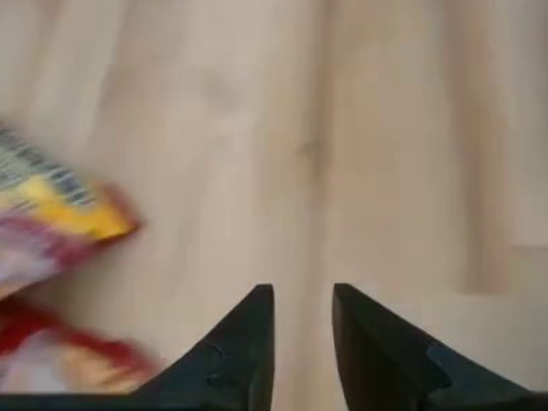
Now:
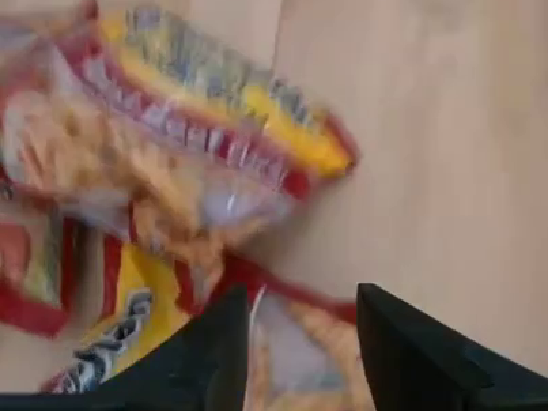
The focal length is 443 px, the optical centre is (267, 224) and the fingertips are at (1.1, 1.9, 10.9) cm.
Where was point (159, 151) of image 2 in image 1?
out of view
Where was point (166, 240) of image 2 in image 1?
out of view
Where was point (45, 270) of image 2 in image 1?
out of view
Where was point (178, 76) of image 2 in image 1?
out of view
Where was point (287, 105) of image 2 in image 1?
[62, 192]
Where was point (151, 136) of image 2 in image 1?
out of view
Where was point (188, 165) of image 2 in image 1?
out of view
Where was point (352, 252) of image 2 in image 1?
[136, 300]
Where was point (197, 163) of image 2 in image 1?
out of view
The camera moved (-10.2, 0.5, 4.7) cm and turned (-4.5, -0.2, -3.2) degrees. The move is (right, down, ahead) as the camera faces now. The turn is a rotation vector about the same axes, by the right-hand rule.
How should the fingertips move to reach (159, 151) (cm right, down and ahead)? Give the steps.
Match in image 1: out of view, so can't triangulate
Depth by eye ≈ 13.6 cm
Right of the camera = (x - centre x) · depth / focal length = (159 - 267) · 13.6 / 443 = -3.3 cm
Down from the camera = (y - centre y) · depth / focal length = (151 - 224) · 13.6 / 443 = -2.2 cm
From the fingertips = (right, down, depth) - fingertips = (-3.3, -2.2, 13.6) - (1.1, 1.9, 10.9) = (-4.4, -4.1, 2.7) cm
Is that point where the fingertips would close? no
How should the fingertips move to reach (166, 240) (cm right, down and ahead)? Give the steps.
Match in image 1: out of view, so can't triangulate
Depth by eye ≈ 13.6 cm
Right of the camera = (x - centre x) · depth / focal length = (166 - 267) · 13.6 / 443 = -3.1 cm
Down from the camera = (y - centre y) · depth / focal length = (240 - 224) · 13.6 / 443 = 0.5 cm
From the fingertips = (right, down, depth) - fingertips = (-3.1, 0.5, 13.6) - (1.1, 1.9, 10.9) = (-4.2, -1.4, 2.7) cm
Is that point where the fingertips would close? no
